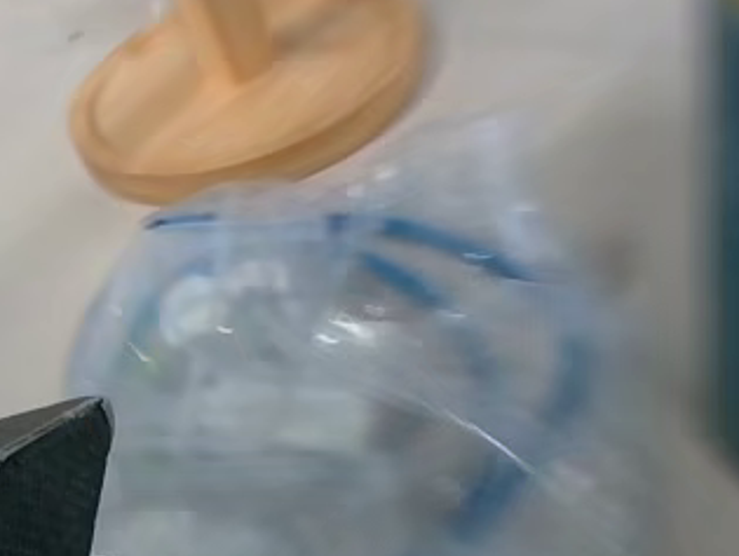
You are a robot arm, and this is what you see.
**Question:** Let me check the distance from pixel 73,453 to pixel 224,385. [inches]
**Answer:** around 4.3 inches

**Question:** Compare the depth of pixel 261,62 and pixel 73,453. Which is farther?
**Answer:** pixel 261,62

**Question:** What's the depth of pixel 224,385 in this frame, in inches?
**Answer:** around 7.8 inches

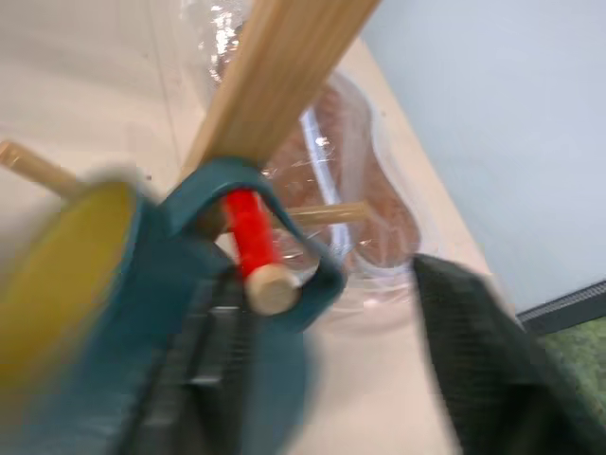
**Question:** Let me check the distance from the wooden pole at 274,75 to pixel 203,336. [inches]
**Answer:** around 2.5 inches

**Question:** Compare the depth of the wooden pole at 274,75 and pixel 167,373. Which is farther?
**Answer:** the wooden pole at 274,75

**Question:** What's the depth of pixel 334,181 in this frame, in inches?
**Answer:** around 10.5 inches

